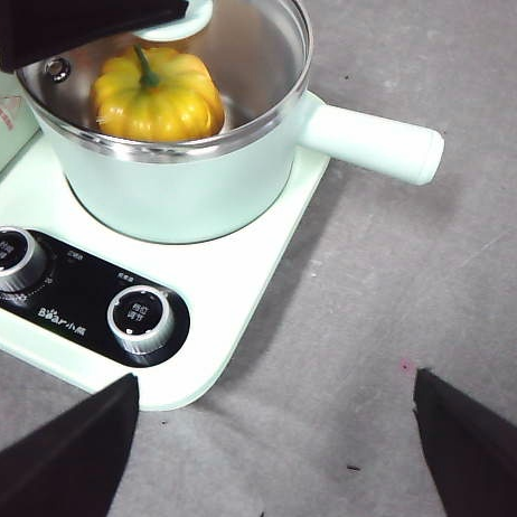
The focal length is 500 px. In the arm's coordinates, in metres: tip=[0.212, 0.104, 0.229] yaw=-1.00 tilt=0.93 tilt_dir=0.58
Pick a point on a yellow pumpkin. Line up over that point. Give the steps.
Yellow pumpkin: pixel (156, 94)
Spot straight below the gripper: (275, 502)
Error right in the image ~ -0.073 m
Error up in the image ~ 0.208 m
Image right, in the arm's axes = (cos(yaw), sin(yaw)) = (cos(-1.00), sin(-1.00)) = (0.540, -0.841)
Image up, in the arm's axes = (-sin(yaw), cos(yaw)) = (0.841, 0.540)
Move = error right * image right + error up * image up = -0.073 * (0.540, -0.841) + 0.208 * (0.841, 0.540) = (0.136, 0.174) m
Target = tip + move = (0.212, 0.104) + (0.136, 0.174) = (0.348, 0.278) m
Length of the move = sqrt(0.136**2 + 0.174**2) = 0.221 m
Lined up before moving (within 0.02 m)? 0.221 >= 0.02, so no
